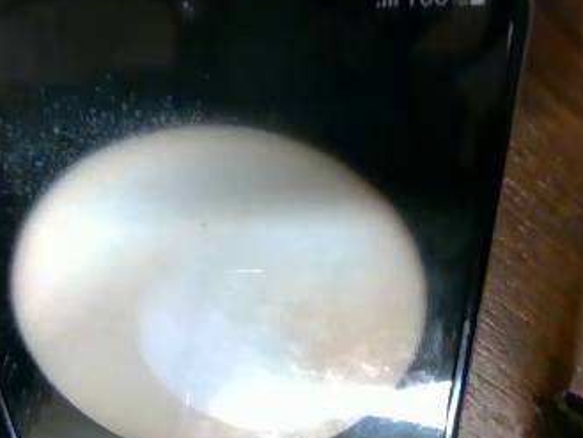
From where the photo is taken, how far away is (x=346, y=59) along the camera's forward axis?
0.213 ft

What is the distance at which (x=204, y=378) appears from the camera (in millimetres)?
85

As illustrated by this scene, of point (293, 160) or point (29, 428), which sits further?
point (29, 428)

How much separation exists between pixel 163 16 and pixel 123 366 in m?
0.050

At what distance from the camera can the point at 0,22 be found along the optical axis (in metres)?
0.063

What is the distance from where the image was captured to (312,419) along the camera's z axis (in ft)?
0.294

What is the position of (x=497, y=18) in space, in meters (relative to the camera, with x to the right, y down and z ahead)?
(0.023, -0.022, 0.063)

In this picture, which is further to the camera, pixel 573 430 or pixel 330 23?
pixel 573 430

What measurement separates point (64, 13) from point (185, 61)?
14mm

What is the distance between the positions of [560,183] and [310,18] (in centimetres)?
4.2

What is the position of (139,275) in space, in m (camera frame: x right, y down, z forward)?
(-0.020, 0.008, 0.077)

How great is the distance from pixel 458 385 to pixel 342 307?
0.079 feet

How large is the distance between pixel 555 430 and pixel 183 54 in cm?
8.3

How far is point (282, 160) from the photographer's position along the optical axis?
70 millimetres

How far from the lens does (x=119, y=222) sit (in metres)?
0.073

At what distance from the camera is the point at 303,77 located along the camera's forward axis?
0.215 ft

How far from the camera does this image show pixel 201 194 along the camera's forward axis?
0.072 metres

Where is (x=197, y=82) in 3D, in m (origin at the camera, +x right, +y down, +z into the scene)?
(-0.011, -0.016, 0.066)

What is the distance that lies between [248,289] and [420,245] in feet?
0.078

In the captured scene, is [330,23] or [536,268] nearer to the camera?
[330,23]

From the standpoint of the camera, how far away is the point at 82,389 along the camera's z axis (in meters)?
0.086
